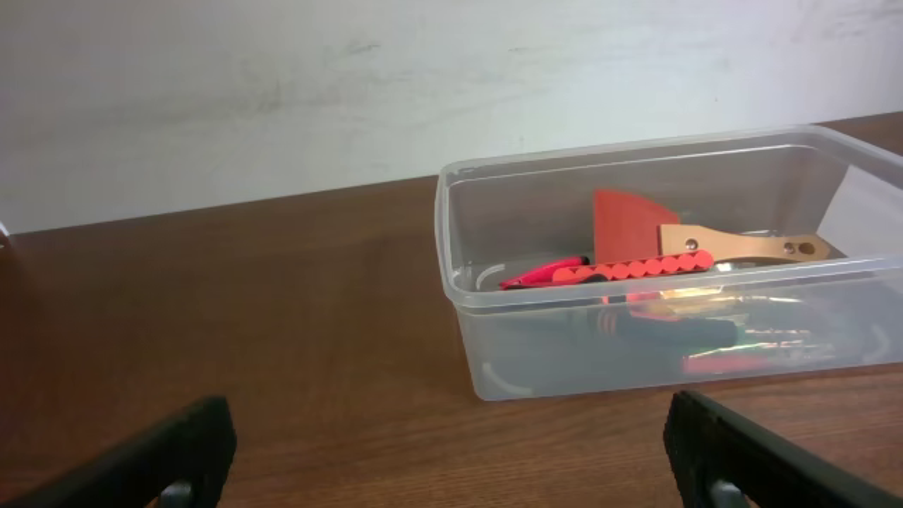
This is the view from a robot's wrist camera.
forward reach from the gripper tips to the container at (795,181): 29.4 centimeters
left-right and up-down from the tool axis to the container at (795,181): right 28.3 centimeters / down 3.8 centimeters
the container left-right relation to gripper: right
